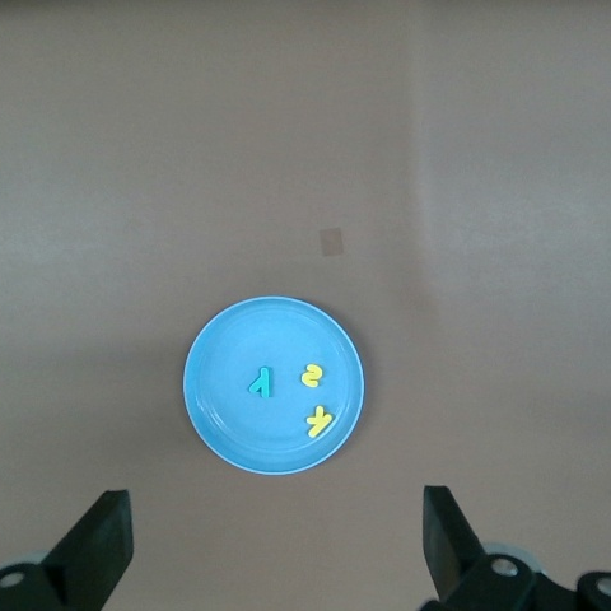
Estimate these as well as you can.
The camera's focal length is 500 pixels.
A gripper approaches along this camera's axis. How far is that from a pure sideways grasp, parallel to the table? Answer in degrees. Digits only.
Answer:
85
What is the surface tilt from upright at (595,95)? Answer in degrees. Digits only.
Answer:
90
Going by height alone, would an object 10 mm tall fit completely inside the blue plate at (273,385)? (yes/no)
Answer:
yes
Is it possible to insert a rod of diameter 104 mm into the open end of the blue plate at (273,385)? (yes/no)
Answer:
yes
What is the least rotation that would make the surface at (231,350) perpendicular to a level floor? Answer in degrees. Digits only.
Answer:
81
